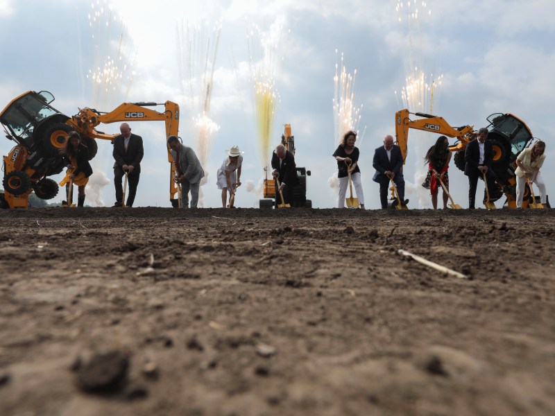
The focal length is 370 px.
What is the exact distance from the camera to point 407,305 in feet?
5.62

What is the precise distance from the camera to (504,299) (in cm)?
183

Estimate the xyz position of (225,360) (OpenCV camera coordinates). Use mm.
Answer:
(-169, 493, 1188)

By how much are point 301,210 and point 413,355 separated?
6.55 meters

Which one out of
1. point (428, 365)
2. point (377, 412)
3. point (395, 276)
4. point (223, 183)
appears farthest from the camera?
point (223, 183)

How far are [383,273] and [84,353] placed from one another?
5.55 feet

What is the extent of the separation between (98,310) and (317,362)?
969 millimetres

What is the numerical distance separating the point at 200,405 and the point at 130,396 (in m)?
0.20

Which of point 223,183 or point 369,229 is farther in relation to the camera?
point 223,183

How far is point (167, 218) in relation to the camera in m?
6.55

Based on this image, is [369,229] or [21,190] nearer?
[369,229]

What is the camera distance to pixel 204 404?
97 centimetres

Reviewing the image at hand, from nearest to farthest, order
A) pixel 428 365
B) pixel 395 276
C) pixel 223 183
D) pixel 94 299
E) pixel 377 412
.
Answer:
pixel 377 412
pixel 428 365
pixel 94 299
pixel 395 276
pixel 223 183

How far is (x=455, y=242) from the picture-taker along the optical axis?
335 centimetres

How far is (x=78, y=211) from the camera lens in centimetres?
742

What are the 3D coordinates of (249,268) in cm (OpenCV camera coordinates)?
(-18, 39, 238)

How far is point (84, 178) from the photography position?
9.94m

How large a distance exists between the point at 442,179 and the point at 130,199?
24.9 ft

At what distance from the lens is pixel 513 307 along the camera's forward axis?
1.71 meters

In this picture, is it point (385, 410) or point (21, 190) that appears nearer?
point (385, 410)

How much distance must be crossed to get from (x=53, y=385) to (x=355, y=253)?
2254 mm

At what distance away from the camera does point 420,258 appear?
8.60 feet

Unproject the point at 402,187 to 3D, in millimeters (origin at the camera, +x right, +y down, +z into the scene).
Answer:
(2979, -487, 8766)
